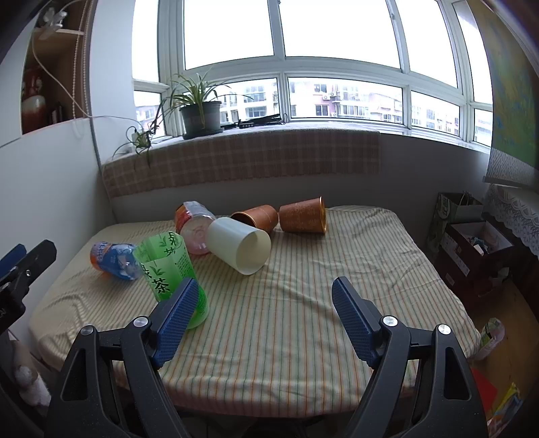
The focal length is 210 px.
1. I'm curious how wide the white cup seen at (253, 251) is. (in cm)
6.6
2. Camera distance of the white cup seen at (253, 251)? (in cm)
33.0
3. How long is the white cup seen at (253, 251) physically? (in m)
0.109
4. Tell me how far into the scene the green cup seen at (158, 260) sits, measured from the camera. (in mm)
180
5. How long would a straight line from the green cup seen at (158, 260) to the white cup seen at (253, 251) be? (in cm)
17.2
